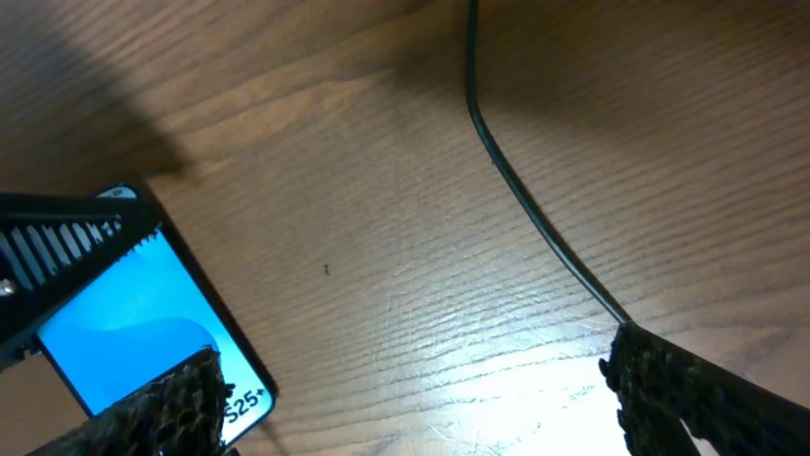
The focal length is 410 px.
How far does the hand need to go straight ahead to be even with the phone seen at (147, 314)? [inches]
4.9 inches
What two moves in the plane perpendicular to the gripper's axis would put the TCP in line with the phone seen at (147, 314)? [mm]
150 millimetres to the left, 76 millimetres down
